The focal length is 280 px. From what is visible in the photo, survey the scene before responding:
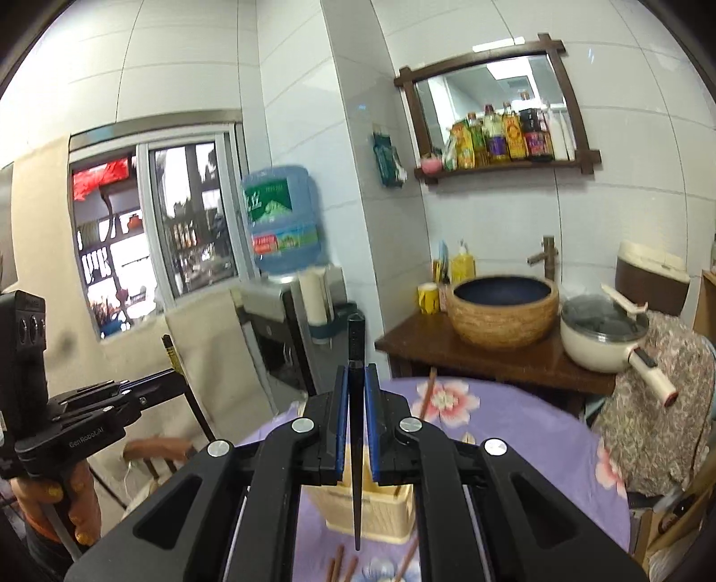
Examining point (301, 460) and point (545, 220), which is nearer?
point (301, 460)

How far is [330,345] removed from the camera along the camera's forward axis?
0.955 meters

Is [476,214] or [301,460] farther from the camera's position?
[476,214]

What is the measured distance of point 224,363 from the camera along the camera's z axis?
105.5 centimetres

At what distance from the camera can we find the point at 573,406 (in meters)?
0.546

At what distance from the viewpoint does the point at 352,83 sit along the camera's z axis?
2.577ft

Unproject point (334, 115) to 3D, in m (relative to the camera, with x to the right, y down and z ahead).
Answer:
(-0.081, -0.661, 0.809)

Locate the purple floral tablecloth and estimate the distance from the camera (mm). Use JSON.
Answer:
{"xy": [515, 430], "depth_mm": 432}

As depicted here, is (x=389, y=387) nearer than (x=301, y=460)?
No

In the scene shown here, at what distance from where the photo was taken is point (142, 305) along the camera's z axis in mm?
887

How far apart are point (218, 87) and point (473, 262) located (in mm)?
1408

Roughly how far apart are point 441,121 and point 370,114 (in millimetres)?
325

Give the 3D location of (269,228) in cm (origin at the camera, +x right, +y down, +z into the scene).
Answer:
(-30.0, -25.2, 88.6)

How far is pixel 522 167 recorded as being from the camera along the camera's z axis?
0.764 metres

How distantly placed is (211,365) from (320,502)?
91.1 centimetres

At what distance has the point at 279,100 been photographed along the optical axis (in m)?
0.956

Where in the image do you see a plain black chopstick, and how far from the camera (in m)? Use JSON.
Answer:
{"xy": [357, 403], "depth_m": 0.115}

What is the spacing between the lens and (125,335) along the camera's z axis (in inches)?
29.40
